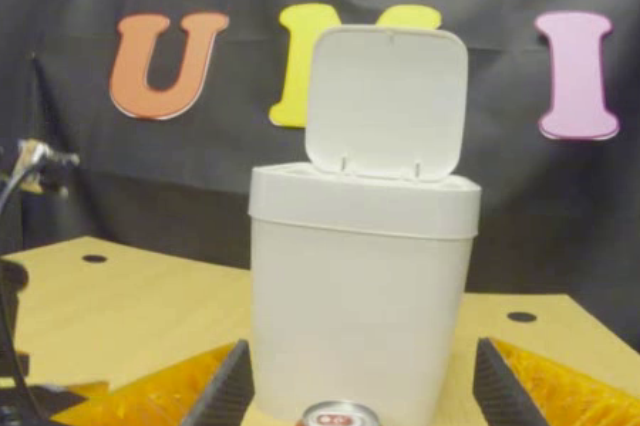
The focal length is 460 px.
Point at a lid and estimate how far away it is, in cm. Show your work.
Pixel: (386, 80)
Opposite edges: (307, 96), (465, 108)
Apparent size = sqrt((465 - 307)^2 + (108 - 96)^2) = 158 px
Physical size: about 19.2 cm
Depth = focal length * physical size / apparent size = 460 * 19.2 / 158 = 55.9 cm
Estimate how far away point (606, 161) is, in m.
0.828
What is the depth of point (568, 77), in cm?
83.9
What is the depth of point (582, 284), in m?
0.842
